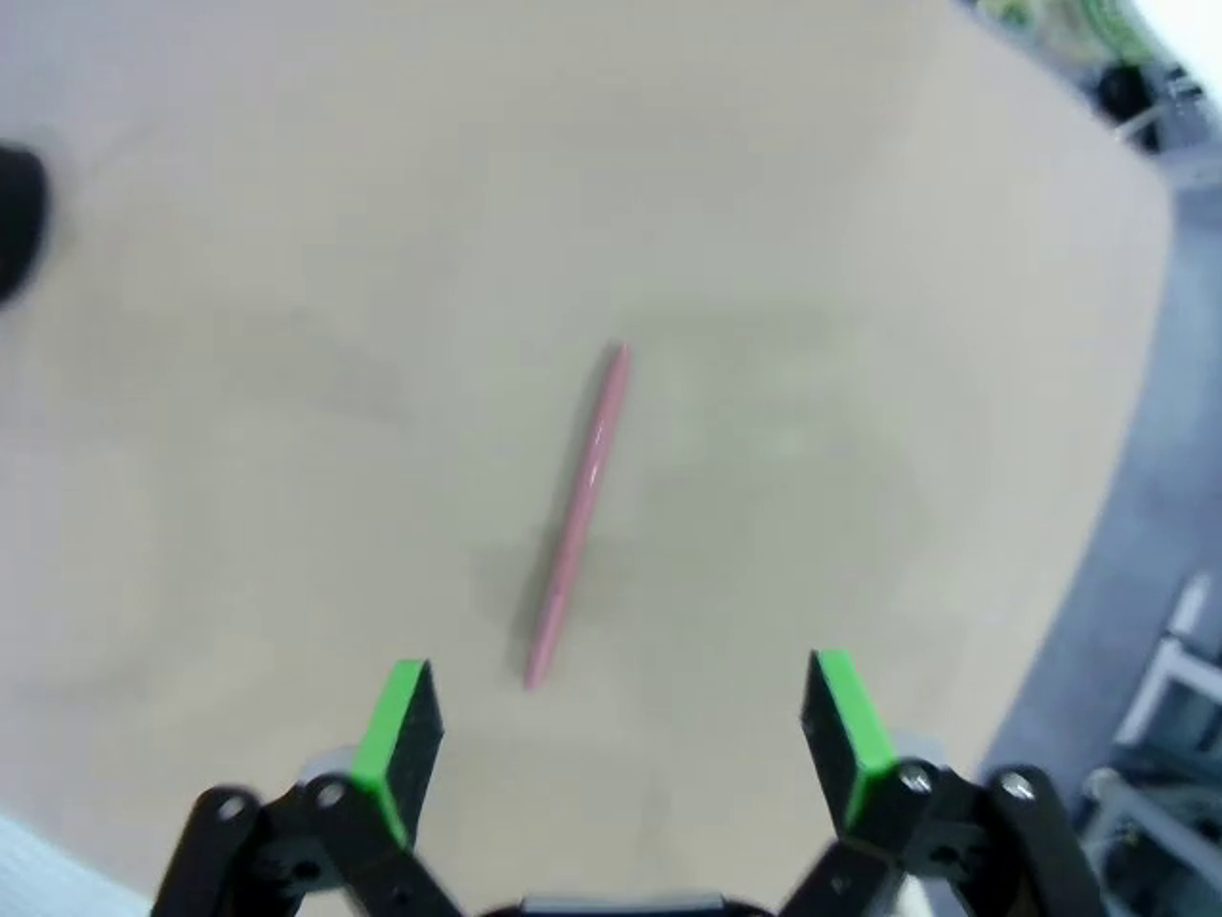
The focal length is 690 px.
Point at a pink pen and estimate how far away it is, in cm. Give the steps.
Location: (587, 482)
Endpoints: (535, 684), (623, 344)
Apparent span = √((623 - 535)² + (684 - 344)²) = 351 px
True span ≈ 14.0 cm
Distance from the camera = focal length × true span / apparent span = 690 × 14.0 / 351 = 27.5 cm
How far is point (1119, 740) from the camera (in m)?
1.486
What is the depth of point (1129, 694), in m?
1.460
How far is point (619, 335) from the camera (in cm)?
26.1
